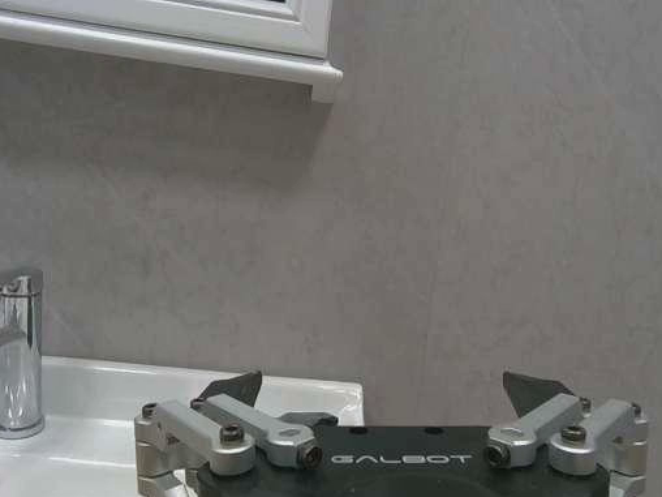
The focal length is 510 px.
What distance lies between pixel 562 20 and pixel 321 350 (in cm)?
54.1

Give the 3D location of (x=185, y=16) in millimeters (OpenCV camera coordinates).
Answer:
(-147, -235, 526)

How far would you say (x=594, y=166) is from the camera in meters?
0.674

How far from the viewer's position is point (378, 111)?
25.79 inches

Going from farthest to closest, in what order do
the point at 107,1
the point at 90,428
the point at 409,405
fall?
the point at 409,405
the point at 90,428
the point at 107,1

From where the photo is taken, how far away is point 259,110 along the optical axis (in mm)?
646

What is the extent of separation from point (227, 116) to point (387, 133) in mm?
204

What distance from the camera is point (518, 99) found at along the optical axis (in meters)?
0.662

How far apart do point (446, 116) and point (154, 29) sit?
0.359 m

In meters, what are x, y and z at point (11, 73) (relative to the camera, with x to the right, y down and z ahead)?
(-0.381, -0.208, 0.626)

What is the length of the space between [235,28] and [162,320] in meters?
0.366

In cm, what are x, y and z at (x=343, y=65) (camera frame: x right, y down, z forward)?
(1.6, -23.1, 64.8)

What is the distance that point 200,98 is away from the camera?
0.641 meters

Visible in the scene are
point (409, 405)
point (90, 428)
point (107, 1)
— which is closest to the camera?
point (107, 1)

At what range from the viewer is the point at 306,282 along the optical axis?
2.200 feet

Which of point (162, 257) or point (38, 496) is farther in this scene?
point (162, 257)

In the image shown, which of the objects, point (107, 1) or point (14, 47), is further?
point (14, 47)

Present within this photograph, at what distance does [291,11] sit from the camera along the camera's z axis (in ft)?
1.752

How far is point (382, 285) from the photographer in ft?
2.223

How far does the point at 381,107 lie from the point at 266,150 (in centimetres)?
15.7

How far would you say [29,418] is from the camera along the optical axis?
584 mm

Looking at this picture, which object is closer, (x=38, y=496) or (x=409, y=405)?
(x=38, y=496)

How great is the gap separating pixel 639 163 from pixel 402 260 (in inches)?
14.01
